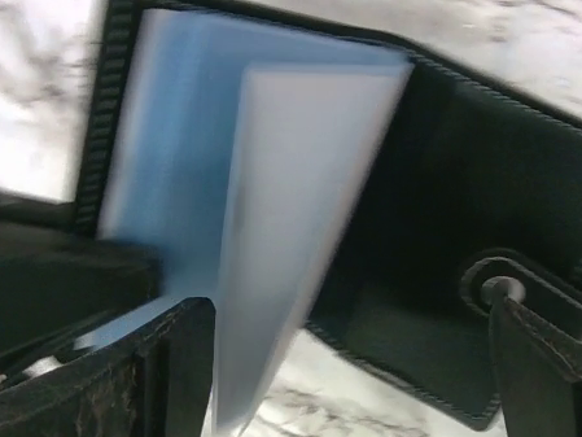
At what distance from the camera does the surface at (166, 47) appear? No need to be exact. 115mm from the camera.
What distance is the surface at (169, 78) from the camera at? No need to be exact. Its depth is about 118mm.
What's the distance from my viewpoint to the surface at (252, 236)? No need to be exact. Maybe 134mm.
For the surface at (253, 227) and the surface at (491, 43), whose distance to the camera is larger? Looks like the surface at (491, 43).
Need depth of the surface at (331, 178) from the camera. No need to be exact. I'd estimate 137mm.
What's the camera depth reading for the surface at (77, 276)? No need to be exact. That's 133mm.
